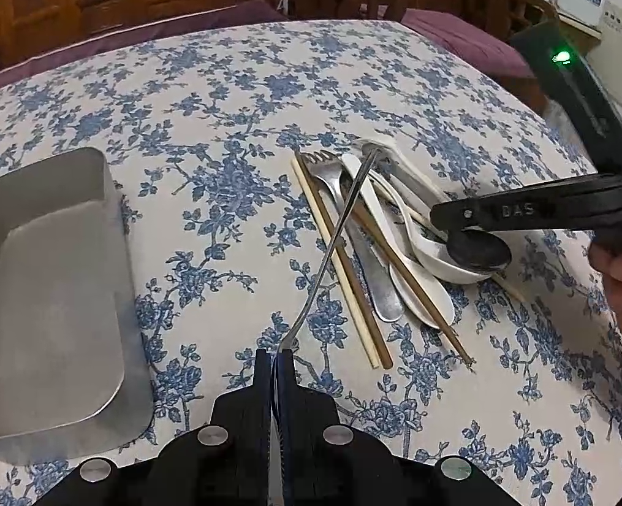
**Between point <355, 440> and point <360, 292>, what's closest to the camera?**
point <355, 440>

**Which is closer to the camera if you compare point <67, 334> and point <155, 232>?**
point <67, 334>

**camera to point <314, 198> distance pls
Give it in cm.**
29.3 centimetres

